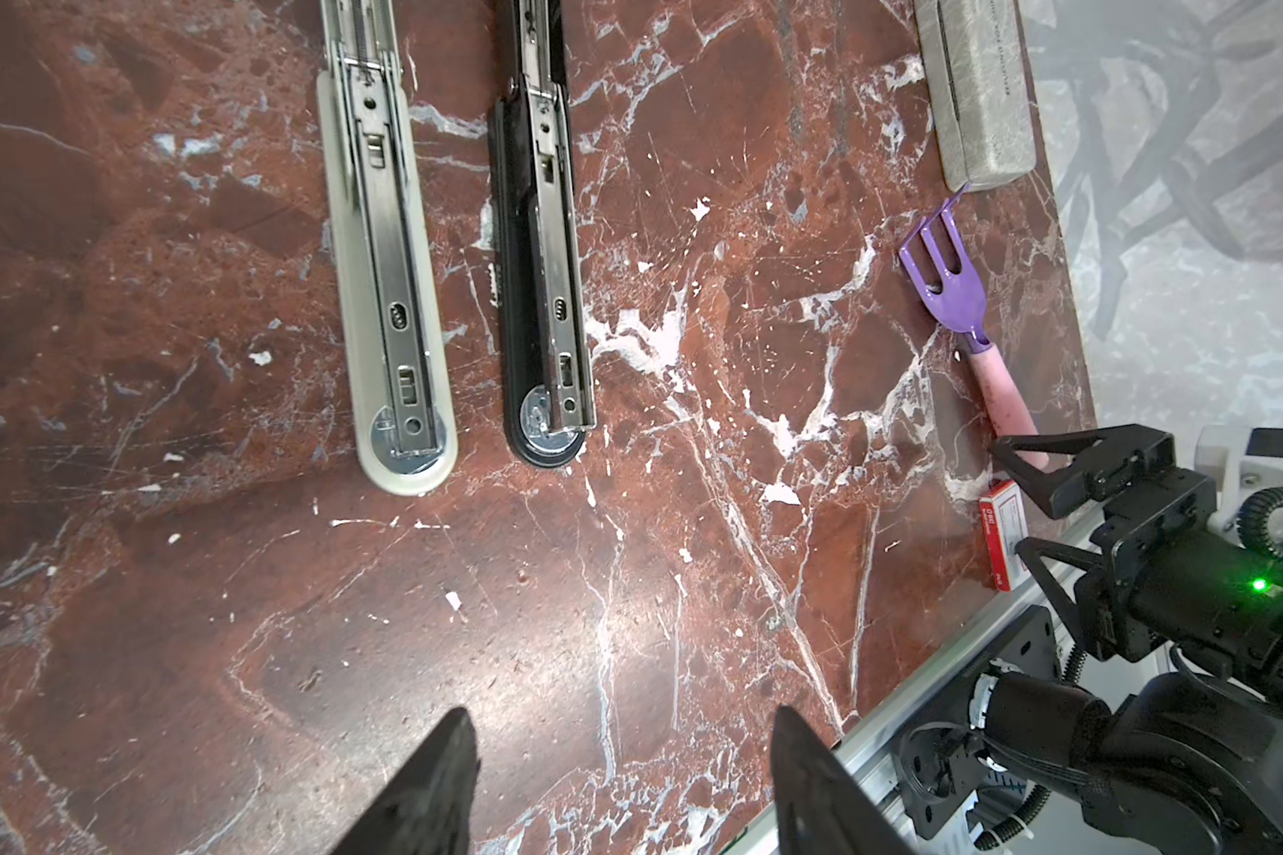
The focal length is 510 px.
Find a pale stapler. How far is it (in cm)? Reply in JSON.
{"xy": [386, 258], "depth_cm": 18.2}
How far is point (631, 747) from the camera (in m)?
0.25
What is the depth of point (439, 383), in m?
0.20
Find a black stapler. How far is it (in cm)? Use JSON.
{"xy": [535, 258], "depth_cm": 21.1}
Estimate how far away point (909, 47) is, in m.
0.37
